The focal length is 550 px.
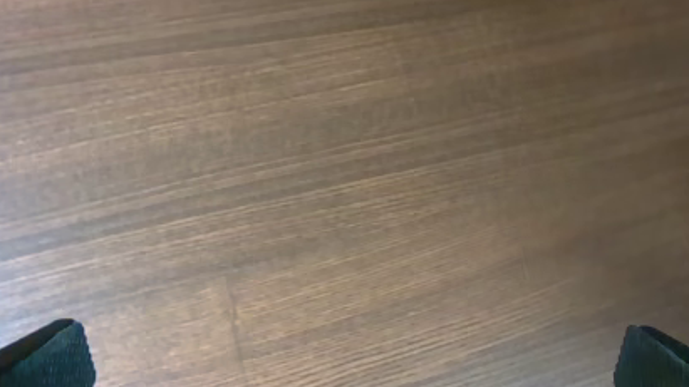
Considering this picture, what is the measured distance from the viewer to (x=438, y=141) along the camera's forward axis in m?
0.409

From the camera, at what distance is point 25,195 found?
1.207ft

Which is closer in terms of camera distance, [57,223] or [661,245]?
[57,223]

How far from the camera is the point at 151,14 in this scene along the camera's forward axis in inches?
15.99

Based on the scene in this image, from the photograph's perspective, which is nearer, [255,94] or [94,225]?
[94,225]

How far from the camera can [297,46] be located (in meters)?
0.414

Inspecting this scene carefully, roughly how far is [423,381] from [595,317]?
0.443ft

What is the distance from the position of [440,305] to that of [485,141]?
128 millimetres

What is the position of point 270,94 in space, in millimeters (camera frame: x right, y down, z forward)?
(-55, -74, 403)

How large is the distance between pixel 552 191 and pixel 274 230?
0.690 ft

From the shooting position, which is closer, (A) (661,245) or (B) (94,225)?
(B) (94,225)

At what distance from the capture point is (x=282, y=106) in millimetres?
402

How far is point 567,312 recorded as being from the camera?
39.2 centimetres

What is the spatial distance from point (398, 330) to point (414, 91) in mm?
178

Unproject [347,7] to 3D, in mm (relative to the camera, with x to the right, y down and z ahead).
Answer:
(3, -150, 426)

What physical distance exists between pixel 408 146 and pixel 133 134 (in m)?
0.198

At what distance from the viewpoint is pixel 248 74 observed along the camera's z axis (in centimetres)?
40.5

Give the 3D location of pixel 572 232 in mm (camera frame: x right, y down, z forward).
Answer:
(170, 28, 405)

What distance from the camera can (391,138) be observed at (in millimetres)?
406

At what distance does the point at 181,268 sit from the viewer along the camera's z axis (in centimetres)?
36.9

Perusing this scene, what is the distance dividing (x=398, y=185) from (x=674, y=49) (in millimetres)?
279
